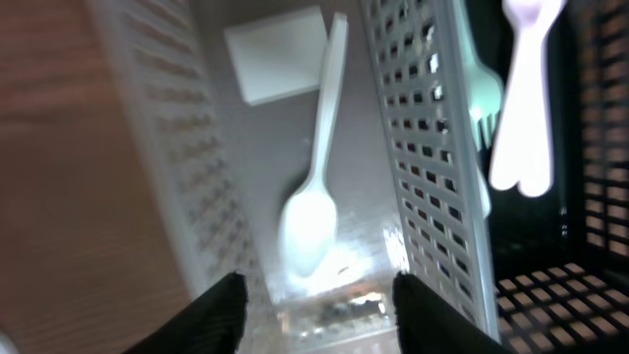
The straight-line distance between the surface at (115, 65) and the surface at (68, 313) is 17.8 cm.
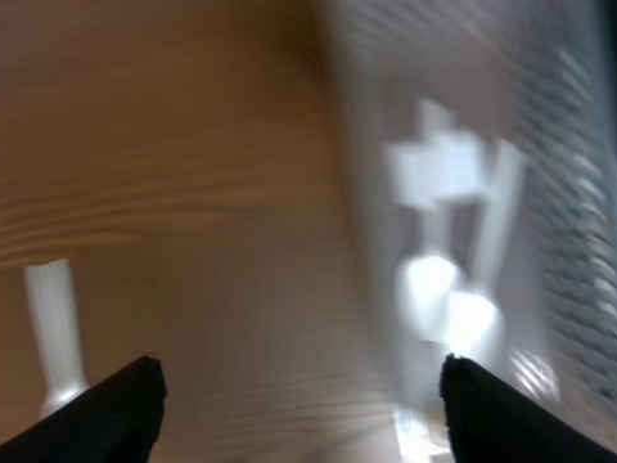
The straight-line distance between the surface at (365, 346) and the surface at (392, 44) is 22.9 cm.
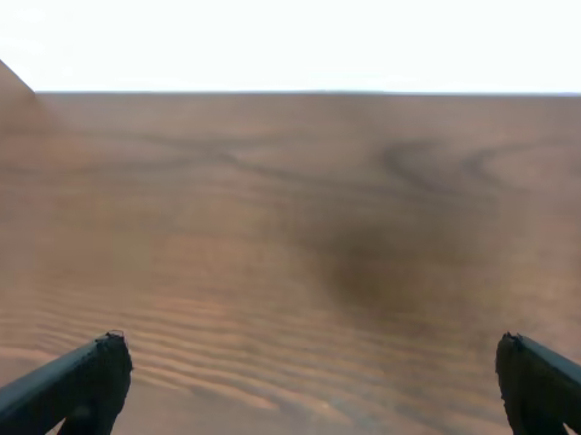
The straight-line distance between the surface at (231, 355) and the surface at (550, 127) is 39.0 cm.
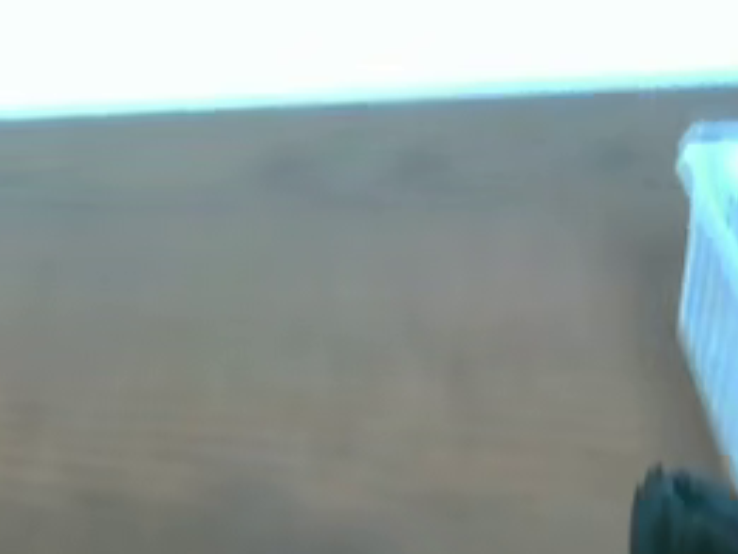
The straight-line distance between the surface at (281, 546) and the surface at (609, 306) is 19.8 cm.
